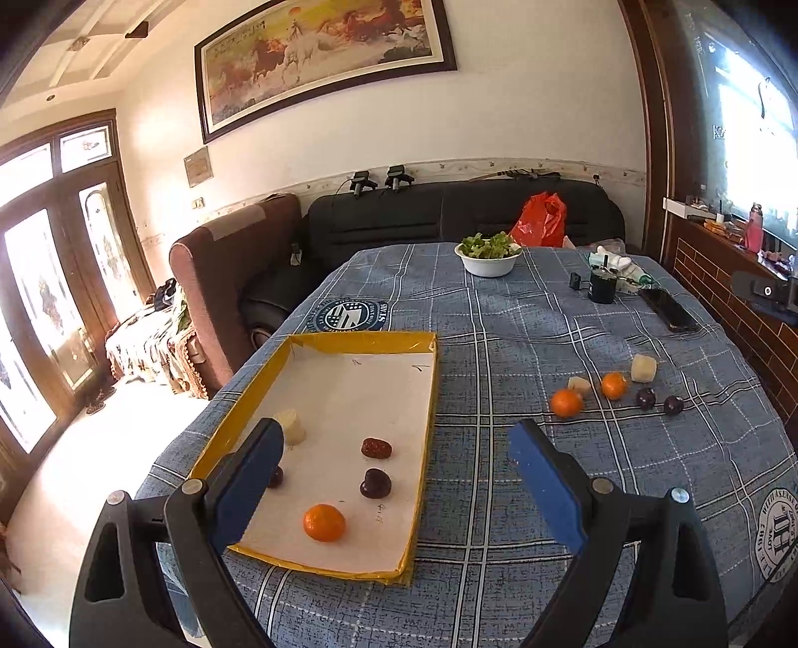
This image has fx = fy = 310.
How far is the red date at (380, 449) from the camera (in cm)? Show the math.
True span ≈ 3.2 cm
Edges: (361, 446), (392, 451)
Apparent span = √((392 − 361)² + (451 − 446)²) = 31 px
Depth = focal length × true span / apparent span = 310 × 3.2 / 31 = 32.0 cm
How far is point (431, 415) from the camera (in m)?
0.299
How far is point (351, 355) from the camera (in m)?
0.454
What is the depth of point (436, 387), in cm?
35.7
